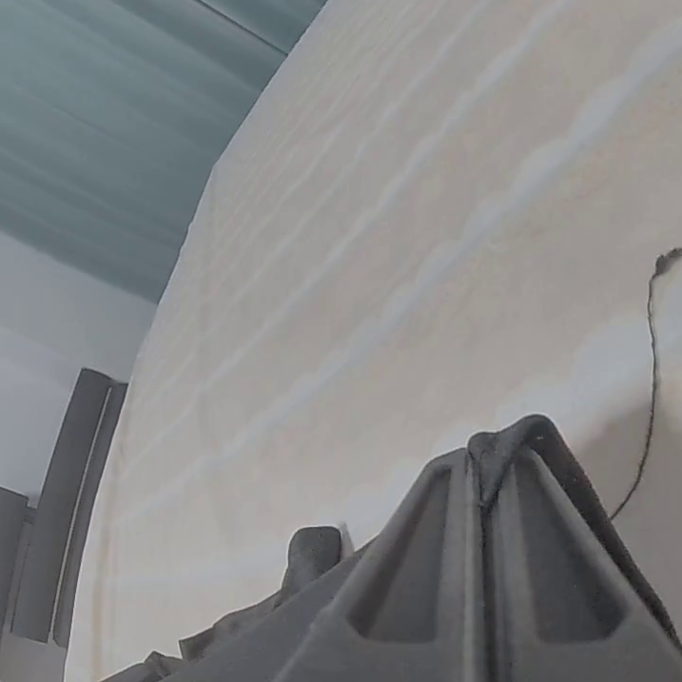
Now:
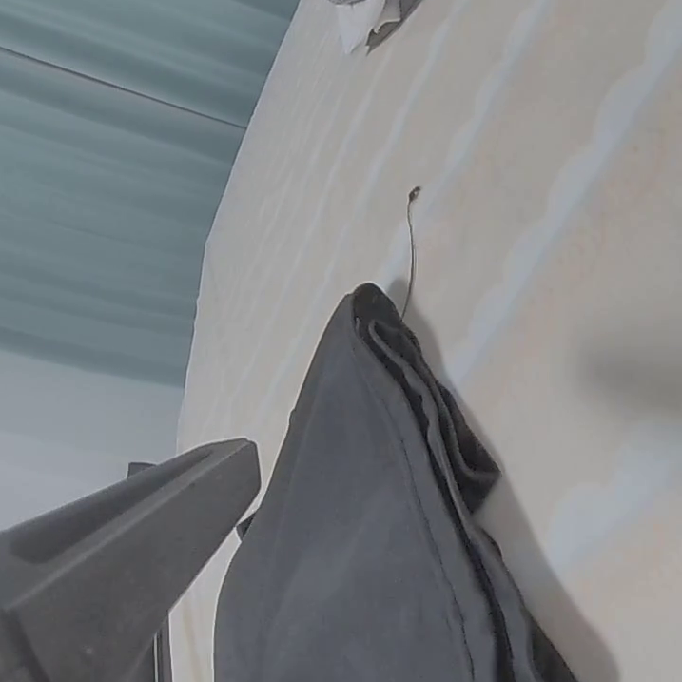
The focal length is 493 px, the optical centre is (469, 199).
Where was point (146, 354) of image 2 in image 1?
[128, 263]
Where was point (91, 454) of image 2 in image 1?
[51, 353]
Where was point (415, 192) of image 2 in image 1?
[668, 259]
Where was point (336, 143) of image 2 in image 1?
[436, 102]
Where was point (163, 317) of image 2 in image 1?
[153, 230]
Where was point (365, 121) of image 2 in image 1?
[509, 82]
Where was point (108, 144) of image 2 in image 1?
[138, 38]
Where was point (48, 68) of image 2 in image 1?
out of view
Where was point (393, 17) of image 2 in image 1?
out of view
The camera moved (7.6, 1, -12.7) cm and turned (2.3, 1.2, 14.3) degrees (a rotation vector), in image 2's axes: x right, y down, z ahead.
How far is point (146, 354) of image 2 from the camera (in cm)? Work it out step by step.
In image 1: (128, 263)
Lens distortion: too large to triangulate
Depth by eye ≈ 212.8 cm
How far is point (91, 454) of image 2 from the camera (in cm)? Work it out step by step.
In image 1: (51, 353)
Lens distortion: too large to triangulate
Depth by eye ≈ 180.7 cm
